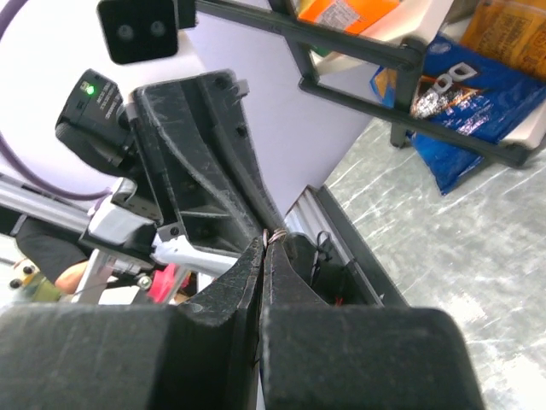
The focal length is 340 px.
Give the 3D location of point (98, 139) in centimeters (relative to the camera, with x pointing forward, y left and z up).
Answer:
(25.1, 13.6, 4.8)

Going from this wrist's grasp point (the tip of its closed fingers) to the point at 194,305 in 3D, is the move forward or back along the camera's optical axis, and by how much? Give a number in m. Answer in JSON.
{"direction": "back", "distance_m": 0.076}

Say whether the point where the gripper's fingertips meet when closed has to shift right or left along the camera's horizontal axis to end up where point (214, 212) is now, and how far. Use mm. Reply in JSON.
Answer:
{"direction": "left", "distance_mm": 32}

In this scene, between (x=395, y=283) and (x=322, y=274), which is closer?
(x=395, y=283)

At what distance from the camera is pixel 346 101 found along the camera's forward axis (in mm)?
483

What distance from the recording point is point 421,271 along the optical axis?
0.468m

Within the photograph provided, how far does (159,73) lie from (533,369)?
41.4 cm

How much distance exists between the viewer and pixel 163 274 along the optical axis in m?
1.419

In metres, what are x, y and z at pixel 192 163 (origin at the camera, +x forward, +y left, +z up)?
(0.179, 0.046, 0.021)

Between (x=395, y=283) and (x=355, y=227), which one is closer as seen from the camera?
(x=395, y=283)

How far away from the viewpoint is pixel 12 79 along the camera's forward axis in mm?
552

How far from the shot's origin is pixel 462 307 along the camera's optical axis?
398mm

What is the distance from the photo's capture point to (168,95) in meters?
0.188

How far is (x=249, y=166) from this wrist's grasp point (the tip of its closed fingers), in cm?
5.2

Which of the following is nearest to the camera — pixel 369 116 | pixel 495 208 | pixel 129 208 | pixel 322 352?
pixel 322 352

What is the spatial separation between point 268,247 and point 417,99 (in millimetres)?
451

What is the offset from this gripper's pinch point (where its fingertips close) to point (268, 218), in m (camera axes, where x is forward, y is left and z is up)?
(0.016, 0.000, 0.011)

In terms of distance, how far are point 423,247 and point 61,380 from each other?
50.7 centimetres

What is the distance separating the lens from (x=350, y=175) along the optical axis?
70.6 centimetres

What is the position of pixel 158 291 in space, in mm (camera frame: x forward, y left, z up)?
(1383, 501, -365)

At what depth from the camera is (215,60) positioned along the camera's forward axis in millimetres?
631

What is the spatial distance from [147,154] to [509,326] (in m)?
0.390

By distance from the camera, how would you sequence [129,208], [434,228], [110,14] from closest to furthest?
[110,14], [129,208], [434,228]

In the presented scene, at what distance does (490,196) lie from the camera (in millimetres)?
427

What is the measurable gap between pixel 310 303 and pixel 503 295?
0.386 metres

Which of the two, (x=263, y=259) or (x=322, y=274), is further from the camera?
(x=322, y=274)

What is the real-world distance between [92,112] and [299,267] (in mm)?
352
